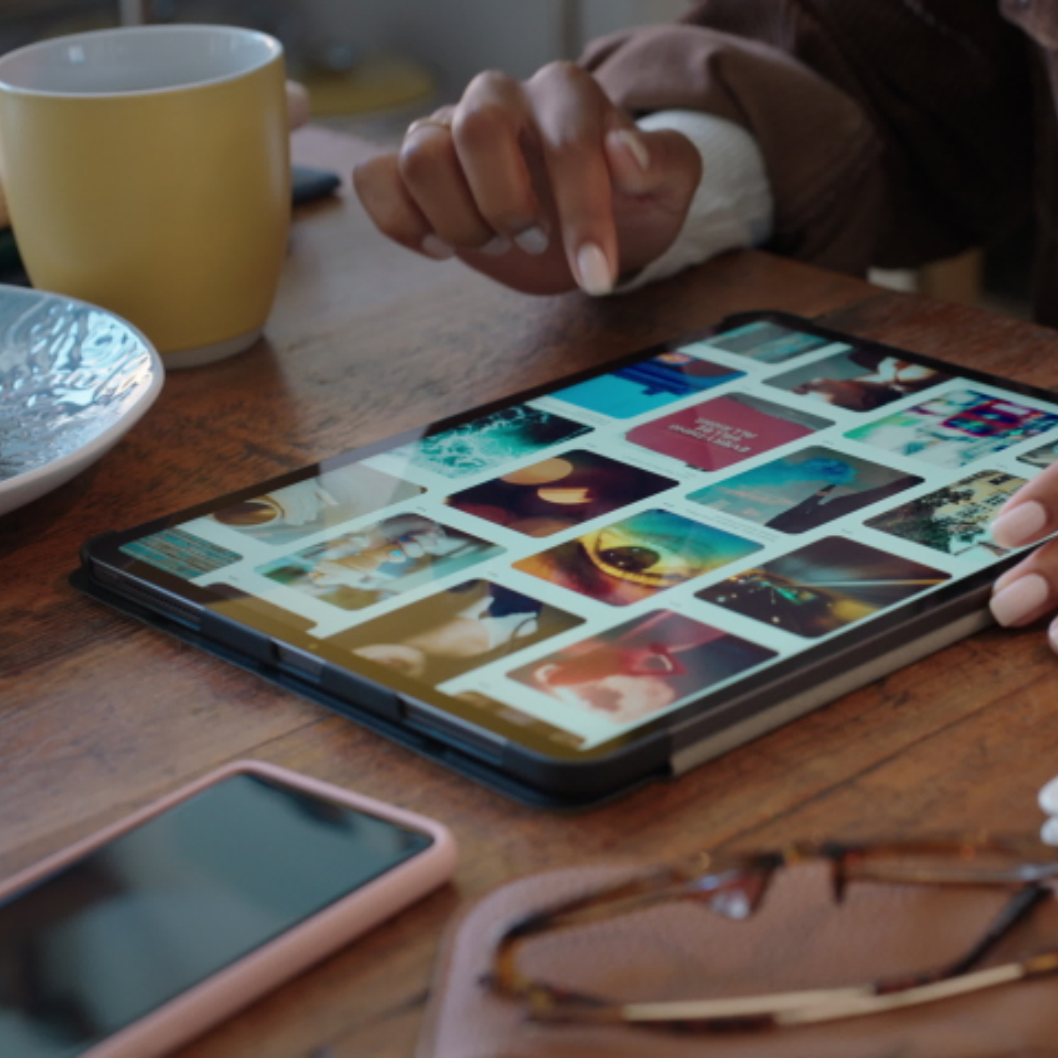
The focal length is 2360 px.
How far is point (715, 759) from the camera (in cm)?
58.2
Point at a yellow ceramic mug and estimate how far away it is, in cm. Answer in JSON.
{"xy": [150, 177], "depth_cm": 79.0}
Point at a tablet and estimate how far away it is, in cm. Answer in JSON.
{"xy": [616, 552], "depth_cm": 64.8}
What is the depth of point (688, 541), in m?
0.652
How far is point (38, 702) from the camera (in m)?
0.611
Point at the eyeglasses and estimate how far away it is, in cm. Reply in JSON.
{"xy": [845, 869], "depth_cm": 50.0}
